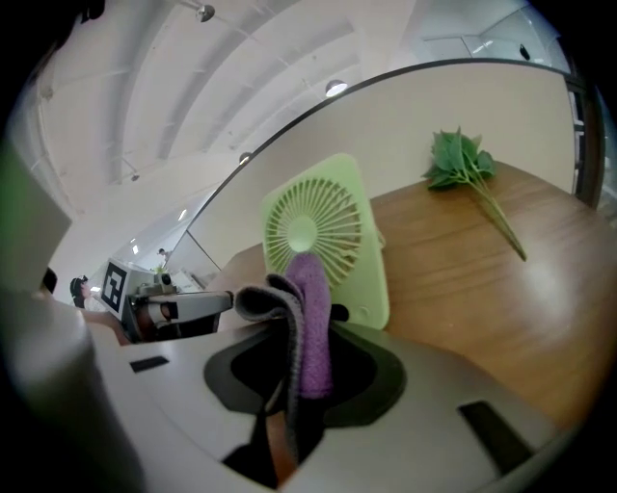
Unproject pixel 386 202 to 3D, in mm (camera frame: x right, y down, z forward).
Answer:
(168, -99, 297)

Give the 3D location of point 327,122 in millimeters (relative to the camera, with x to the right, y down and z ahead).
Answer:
(38, -288, 275)

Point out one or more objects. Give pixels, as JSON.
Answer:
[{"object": "sprig", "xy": [465, 166]}]

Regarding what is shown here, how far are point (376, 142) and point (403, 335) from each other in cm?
36.5

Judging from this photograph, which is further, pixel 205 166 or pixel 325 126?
pixel 205 166

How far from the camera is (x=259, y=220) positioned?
0.50m

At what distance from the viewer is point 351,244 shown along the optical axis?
0.11 m

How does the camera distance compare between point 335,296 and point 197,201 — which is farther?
point 197,201

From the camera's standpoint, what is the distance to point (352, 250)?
11.4 cm

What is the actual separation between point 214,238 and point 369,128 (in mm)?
762

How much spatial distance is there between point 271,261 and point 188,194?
16.051ft

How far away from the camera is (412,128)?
0.23 m

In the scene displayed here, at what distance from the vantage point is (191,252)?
82.7 cm

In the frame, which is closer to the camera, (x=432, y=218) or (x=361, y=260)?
(x=361, y=260)

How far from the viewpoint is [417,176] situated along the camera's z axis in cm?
28.5

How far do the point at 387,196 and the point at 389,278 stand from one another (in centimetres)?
24.8

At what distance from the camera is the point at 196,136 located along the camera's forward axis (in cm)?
266.9

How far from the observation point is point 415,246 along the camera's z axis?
162 millimetres
